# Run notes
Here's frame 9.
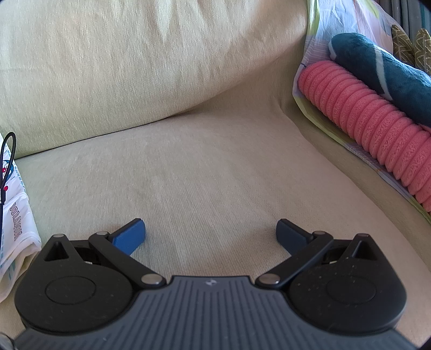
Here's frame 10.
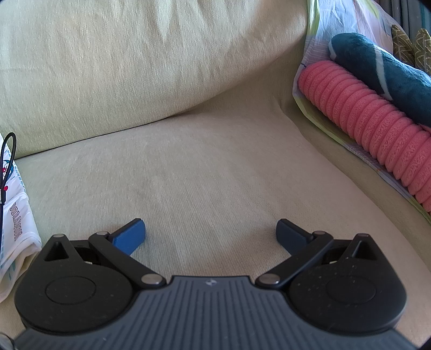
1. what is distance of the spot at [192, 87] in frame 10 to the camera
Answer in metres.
approx. 0.238 metres
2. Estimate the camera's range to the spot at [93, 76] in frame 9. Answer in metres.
approx. 0.161 metres
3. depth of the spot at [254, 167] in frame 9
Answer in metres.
approx. 0.186 metres
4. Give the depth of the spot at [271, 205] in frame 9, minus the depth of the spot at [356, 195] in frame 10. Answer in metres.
-0.036 metres
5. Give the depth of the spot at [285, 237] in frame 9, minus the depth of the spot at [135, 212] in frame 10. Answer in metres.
-0.025 metres
